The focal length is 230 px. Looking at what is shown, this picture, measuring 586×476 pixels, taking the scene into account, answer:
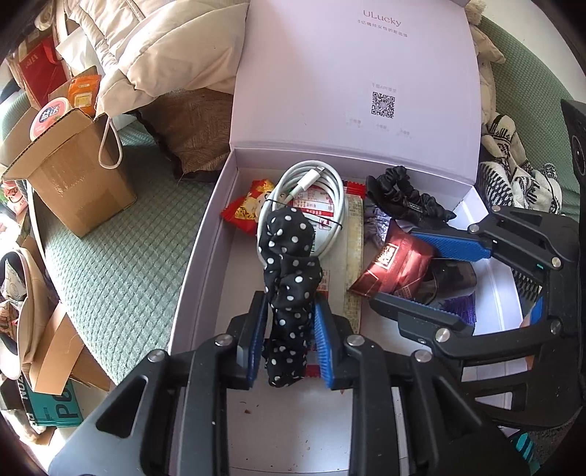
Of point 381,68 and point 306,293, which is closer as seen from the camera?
point 306,293

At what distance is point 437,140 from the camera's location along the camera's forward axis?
0.520 ft

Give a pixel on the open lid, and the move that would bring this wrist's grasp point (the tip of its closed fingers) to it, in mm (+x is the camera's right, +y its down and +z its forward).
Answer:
[359,73], offset (56, -166, 11)

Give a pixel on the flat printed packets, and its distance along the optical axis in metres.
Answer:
[352, 256], 0.152 metres

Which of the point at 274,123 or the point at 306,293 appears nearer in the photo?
the point at 306,293

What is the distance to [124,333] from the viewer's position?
0.140 metres

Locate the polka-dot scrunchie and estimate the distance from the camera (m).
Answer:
[289,256], 0.113 m

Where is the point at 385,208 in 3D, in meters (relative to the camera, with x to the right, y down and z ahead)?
(0.071, -0.021, 0.158)

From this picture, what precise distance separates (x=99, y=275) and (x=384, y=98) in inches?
12.11

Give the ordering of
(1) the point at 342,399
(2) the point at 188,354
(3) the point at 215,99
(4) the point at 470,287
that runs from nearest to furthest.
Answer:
(2) the point at 188,354 < (1) the point at 342,399 < (4) the point at 470,287 < (3) the point at 215,99

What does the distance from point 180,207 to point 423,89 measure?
0.855ft

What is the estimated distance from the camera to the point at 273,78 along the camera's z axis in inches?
5.74

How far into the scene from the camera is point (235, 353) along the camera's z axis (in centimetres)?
7.5

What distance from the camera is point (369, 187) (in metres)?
0.158

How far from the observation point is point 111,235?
0.186 metres

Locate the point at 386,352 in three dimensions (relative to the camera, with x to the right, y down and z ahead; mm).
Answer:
(38, 46, 74)

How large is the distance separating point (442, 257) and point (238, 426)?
6.84 inches

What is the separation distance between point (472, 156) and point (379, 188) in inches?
4.82

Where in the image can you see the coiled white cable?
[330,190]

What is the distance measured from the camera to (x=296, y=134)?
16.6cm

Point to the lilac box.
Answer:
(205,264)

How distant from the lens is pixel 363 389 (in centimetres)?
5.4
